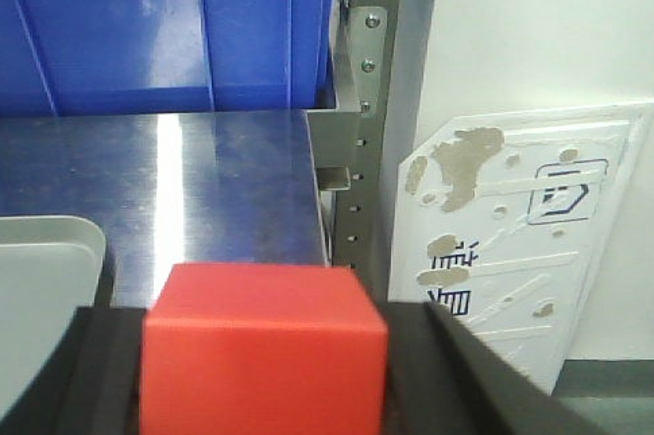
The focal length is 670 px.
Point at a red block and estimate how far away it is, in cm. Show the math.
Pixel: (263, 360)
Edge pixels: (140, 388), (386, 388)
Size in pixels = 386 - 140 = 246 px
Actual size: about 3.2 cm
Depth = focal length * actual size / size in pixels = 670 * 3.2 / 246 = 8.7 cm
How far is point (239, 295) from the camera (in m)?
0.095
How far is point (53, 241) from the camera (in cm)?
43.3
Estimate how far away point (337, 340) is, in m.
0.087
